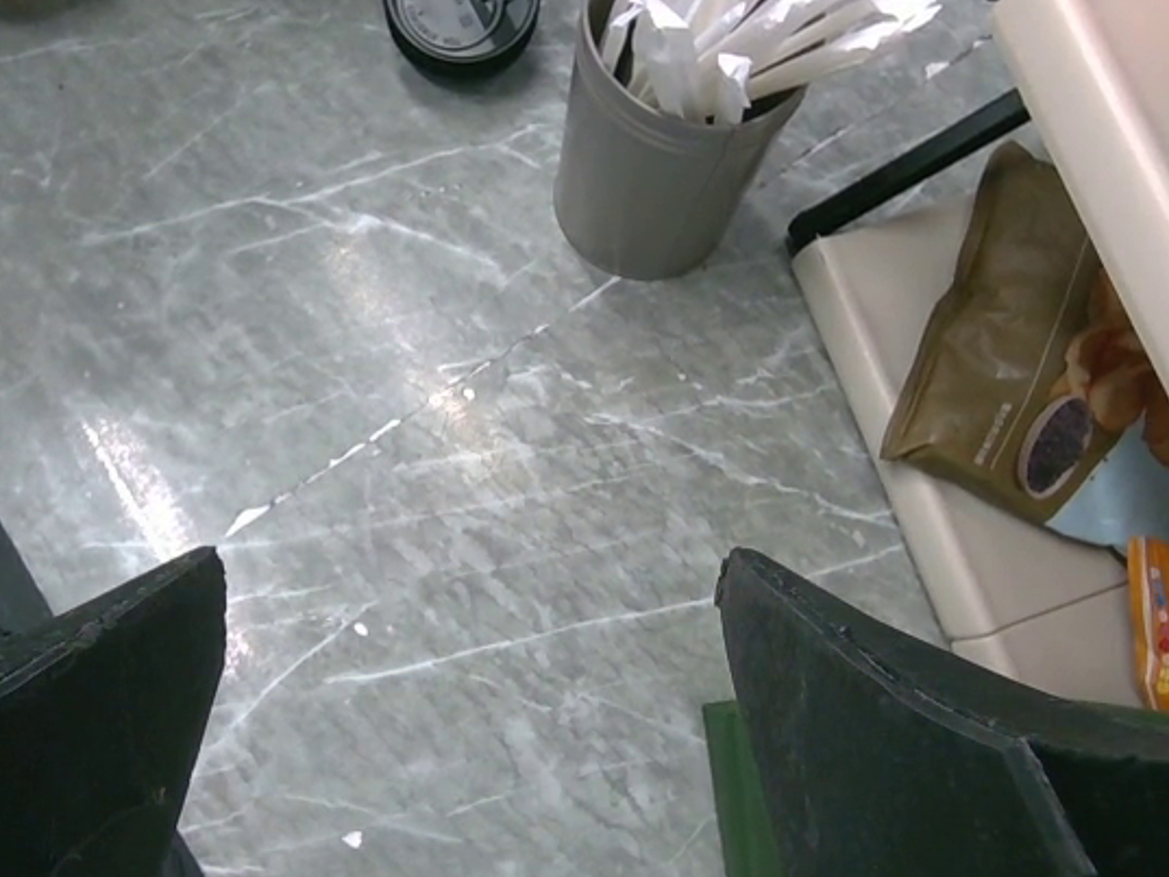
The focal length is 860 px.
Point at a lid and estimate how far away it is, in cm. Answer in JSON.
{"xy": [460, 3], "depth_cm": 49.8}
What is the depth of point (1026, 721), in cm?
7.5
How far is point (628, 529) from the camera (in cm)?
47.3
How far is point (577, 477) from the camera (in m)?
0.479
